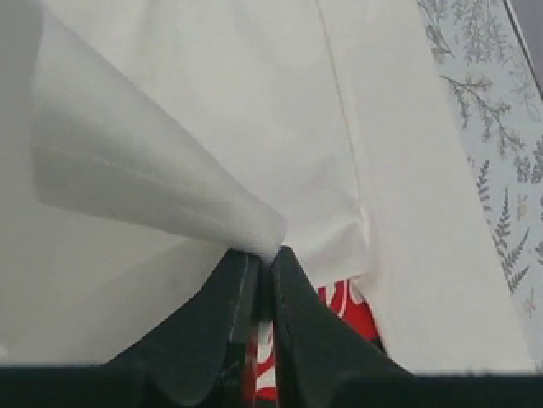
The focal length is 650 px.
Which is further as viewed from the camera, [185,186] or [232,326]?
[185,186]

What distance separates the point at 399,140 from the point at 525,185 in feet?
0.43

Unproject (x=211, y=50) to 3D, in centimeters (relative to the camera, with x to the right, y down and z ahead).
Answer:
(-2.8, -7.1, 29.5)

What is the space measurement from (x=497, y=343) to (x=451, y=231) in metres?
0.10

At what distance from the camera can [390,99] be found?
0.36 m

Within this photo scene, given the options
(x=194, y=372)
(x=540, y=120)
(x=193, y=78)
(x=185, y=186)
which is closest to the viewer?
(x=194, y=372)

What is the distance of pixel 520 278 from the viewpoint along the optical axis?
18.19 inches

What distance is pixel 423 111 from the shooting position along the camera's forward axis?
15.01 inches

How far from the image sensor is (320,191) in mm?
344

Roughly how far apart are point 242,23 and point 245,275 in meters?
0.21

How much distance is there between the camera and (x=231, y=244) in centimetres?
14.5

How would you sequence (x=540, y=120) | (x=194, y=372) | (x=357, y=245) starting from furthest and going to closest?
(x=540, y=120)
(x=357, y=245)
(x=194, y=372)

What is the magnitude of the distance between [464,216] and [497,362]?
11.9 centimetres

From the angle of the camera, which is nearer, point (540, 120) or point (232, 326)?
point (232, 326)

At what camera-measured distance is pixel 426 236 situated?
398mm

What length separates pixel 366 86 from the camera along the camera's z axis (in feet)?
1.16

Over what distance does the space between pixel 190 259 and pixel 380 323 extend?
248 mm

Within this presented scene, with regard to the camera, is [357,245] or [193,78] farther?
[357,245]

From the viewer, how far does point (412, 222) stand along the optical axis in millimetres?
389

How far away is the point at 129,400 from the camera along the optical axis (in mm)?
33

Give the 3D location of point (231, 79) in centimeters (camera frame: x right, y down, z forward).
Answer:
(-1.9, -5.9, 30.3)

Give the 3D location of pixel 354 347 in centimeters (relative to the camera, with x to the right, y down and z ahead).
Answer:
(1.1, 1.9, 8.7)

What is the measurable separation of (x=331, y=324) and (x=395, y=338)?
312 mm
